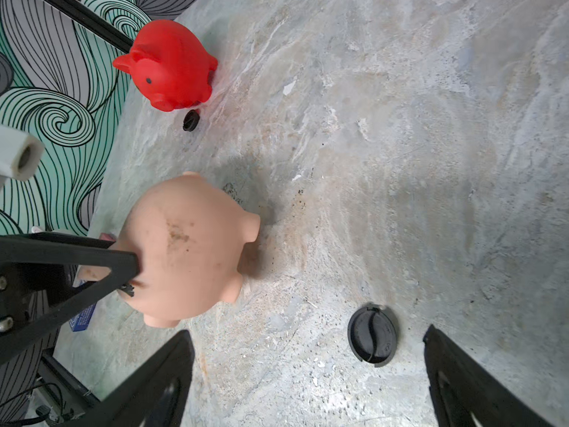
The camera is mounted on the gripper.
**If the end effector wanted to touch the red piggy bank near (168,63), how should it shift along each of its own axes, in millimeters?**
In the end effector's own frame, reaching the red piggy bank near (168,63) takes a move of 183 millimeters to the left, 93 millimeters up and 313 millimeters forward.

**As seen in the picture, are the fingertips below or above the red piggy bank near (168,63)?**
The fingertips appear below the red piggy bank near (168,63) in the picture.

